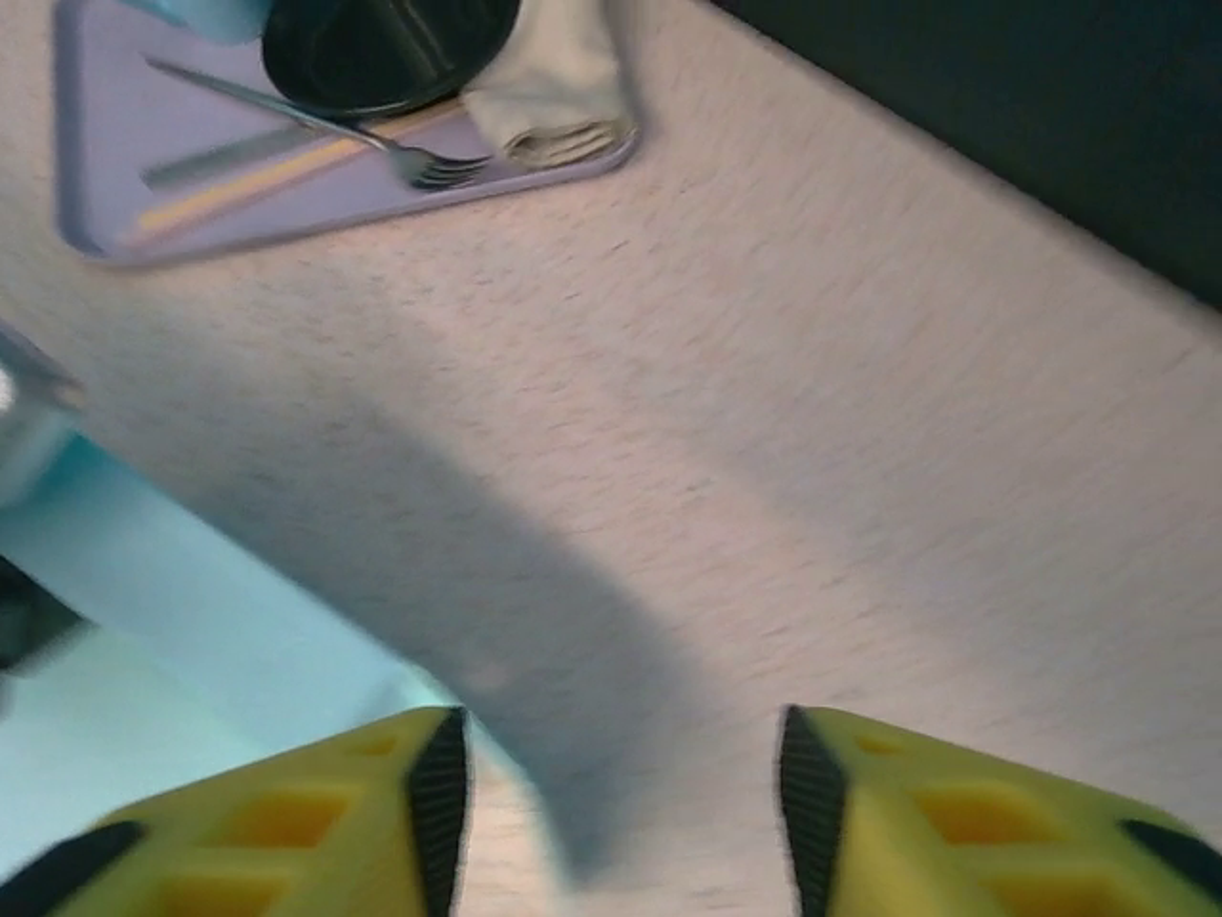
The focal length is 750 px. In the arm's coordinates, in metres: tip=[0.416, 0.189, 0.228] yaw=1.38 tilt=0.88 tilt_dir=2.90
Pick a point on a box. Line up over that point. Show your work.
Box: pixel (153, 574)
Going straight down, the gripper lands at: (585, 779)
Offset right in the image ≈ -0.127 m
Offset up in the image ≈ 0.052 m
Image right, in the arm's axes = (cos(yaw), sin(yaw)) = (cos(1.38), sin(1.38)) = (0.190, 0.982)
Image up, in the arm's axes = (-sin(yaw), cos(yaw)) = (-0.982, 0.190)
Move = offset right × image right + offset up × image up = -0.127 × (0.190, 0.982) + 0.052 × (-0.982, 0.190) = (-0.075, -0.115) m
New position = tip + move = (0.416, 0.189) + (-0.075, -0.115) = (0.341, 0.074) m
Length of the move = √((-0.075)² + (-0.115)²) = 0.137 m
Lined up to begin with (within 0.02 m)? 0.137 ≥ 0.02, so no
